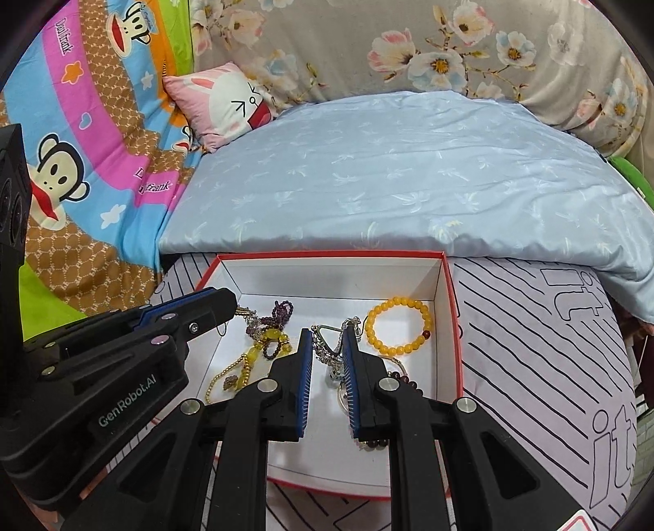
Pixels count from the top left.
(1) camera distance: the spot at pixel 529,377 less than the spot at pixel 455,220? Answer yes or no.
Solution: yes
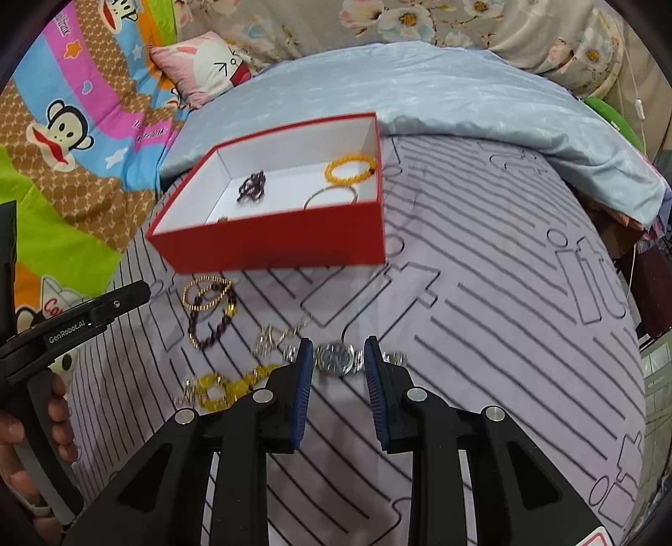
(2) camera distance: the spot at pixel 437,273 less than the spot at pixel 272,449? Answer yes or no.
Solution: no
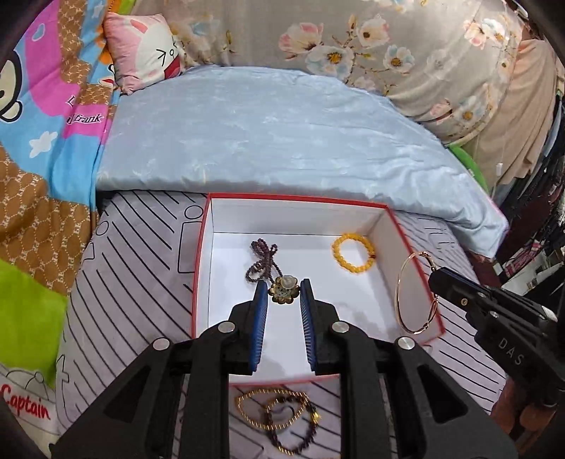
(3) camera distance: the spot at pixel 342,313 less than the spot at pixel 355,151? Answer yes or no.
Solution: yes
